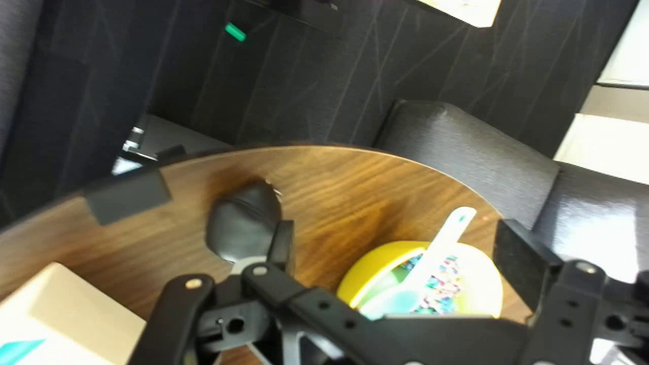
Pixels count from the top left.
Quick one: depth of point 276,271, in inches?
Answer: roughly 4.5 in
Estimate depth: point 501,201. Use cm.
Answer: roughly 128.1 cm
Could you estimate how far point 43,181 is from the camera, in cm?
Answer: roughly 114.7 cm
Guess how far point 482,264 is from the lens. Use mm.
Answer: roughly 337 mm
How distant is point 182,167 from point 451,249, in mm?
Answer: roughly 224 mm
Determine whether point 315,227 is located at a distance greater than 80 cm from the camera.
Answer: no
